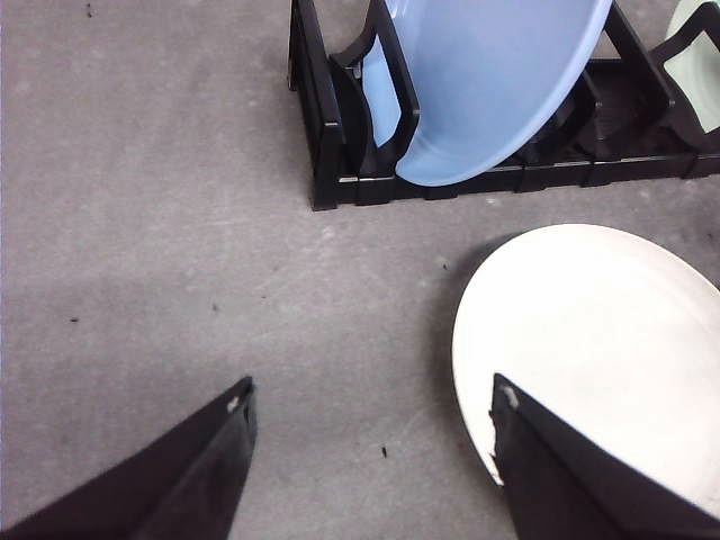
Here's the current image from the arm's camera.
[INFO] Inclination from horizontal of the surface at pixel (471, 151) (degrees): 63°
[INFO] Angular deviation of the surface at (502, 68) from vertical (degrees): 19°
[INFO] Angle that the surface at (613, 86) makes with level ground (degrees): 4°
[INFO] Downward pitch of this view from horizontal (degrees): 61°
